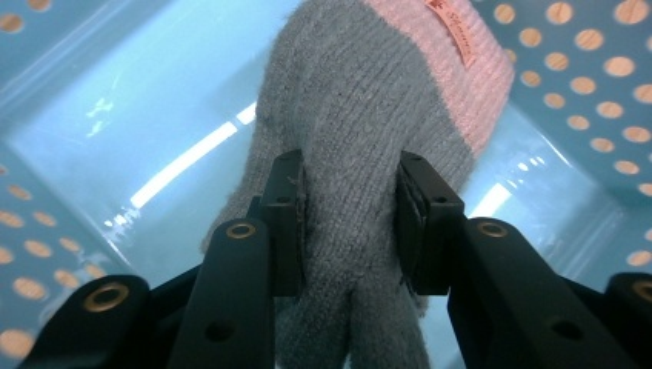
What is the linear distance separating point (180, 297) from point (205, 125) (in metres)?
0.112

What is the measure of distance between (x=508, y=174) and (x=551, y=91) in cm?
4.4

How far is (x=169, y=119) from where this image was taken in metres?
0.163

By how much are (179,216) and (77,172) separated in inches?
2.04

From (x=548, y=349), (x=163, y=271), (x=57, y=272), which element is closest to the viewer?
(x=548, y=349)

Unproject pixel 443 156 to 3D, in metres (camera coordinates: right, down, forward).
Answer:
(0.044, -0.010, 0.124)

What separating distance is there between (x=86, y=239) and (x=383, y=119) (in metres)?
0.139

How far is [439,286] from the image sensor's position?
0.274 ft

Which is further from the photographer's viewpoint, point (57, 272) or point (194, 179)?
point (194, 179)

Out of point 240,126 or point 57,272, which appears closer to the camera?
point 57,272

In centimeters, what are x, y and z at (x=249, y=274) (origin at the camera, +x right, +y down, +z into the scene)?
(-1.4, 1.7, 6.2)

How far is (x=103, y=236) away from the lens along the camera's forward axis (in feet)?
0.499

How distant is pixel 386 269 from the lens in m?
0.095

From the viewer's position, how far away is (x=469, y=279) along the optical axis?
68 mm

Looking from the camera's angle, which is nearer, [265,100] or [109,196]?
[265,100]

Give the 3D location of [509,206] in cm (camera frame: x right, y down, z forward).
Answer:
(9.5, 1.2, 17.0)

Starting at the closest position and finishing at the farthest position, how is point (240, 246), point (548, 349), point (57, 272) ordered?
point (548, 349) → point (240, 246) → point (57, 272)

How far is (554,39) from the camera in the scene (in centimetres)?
13.4

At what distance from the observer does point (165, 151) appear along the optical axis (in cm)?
16.1

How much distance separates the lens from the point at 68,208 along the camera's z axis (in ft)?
0.499

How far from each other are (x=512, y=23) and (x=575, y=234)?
4.34 inches

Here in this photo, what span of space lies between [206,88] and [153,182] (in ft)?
0.174

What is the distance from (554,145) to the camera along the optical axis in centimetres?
17.4
